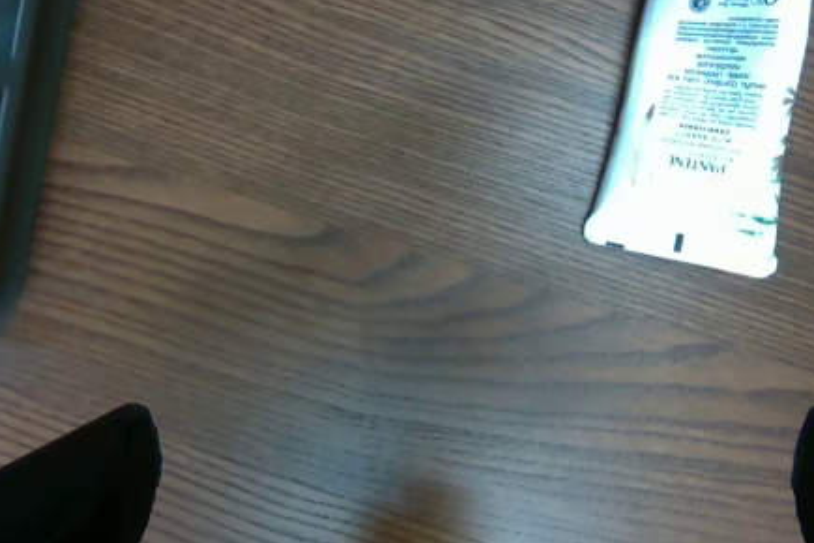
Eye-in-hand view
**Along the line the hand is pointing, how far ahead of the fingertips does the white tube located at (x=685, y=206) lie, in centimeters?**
14.8 centimeters.

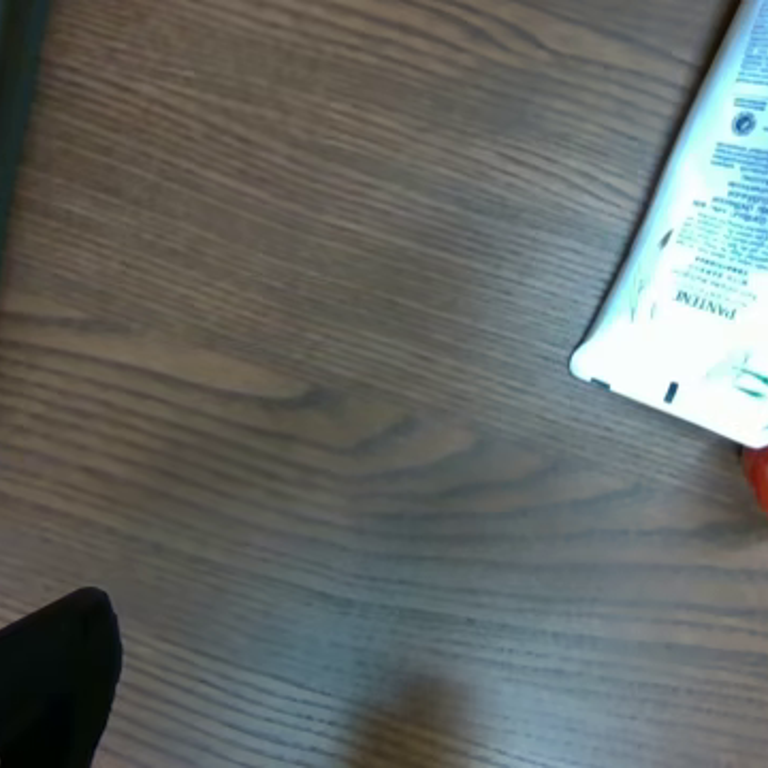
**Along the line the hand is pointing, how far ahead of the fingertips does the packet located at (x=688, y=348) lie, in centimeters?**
15.4 centimeters.

